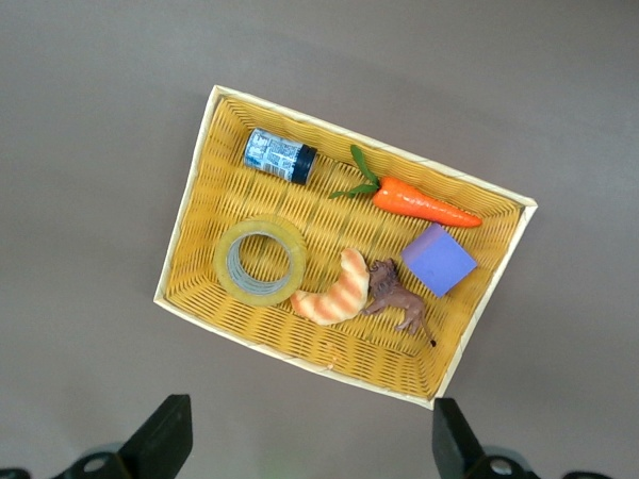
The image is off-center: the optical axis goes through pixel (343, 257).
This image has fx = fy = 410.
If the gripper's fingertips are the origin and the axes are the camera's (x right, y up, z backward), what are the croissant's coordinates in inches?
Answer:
(-0.2, -0.3, -14.6)
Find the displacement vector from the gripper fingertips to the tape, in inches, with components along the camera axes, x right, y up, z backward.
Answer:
(-4.1, 0.6, -14.0)
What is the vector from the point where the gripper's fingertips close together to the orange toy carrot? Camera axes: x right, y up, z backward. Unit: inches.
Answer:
(3.0, 5.2, -13.1)
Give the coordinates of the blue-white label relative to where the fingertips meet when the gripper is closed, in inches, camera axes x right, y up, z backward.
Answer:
(-2.9, 7.1, -12.3)
